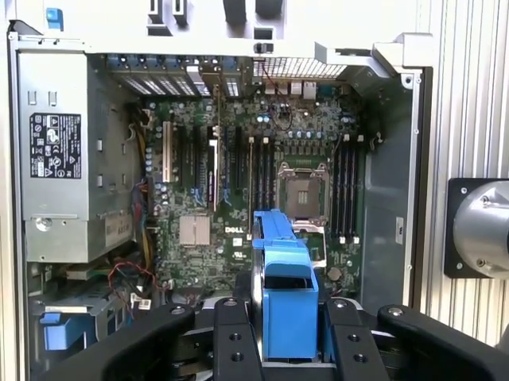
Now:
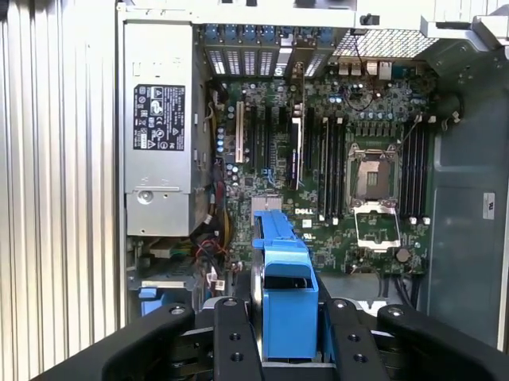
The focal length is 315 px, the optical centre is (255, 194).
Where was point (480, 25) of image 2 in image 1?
[377, 53]
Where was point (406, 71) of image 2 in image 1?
[335, 90]
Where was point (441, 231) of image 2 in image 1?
[371, 250]
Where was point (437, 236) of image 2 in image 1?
[368, 254]
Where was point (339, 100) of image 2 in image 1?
[267, 119]
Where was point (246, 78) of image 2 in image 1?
[175, 97]
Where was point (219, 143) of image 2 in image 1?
[148, 162]
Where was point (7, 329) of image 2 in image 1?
out of view
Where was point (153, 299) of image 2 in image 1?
[56, 324]
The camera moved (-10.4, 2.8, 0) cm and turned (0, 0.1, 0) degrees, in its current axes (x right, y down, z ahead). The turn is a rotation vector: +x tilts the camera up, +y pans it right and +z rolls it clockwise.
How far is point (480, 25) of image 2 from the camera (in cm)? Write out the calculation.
Same point in image 1: (377, 53)
Lens distortion: small
With the camera's turn undone = (377, 53) rotated by (0, -0.1, 0) degrees = (376, 53)
Parallax in x = 376 - 480 = -104 px
Pixels from centre = 376 - 255 = 121 px
Depth = (focal length · move right - pixels from centre · move ahead) / parallax = (315 · (-10.4) - 121 · 0) / (-104) = (-3276 - 0) / (-104) = -3276 / (-104) = 31.5 cm
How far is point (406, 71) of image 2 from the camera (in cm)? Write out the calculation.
Same point in image 1: (335, 90)
Lens distortion: small
With the camera's turn undone = (335, 90) rotated by (0, -0.1, 0) degrees = (334, 90)
Parallax in x = 334 - 406 = -72 px
Pixels from centre = 334 - 255 = 79 px
Depth = (focal length · move right - pixels from centre · move ahead) / parallax = (315 · (-10.4) - 79 · 0) / (-72) = (-3276 - 0) / (-72) = -3276 / (-72) = 45.5 cm
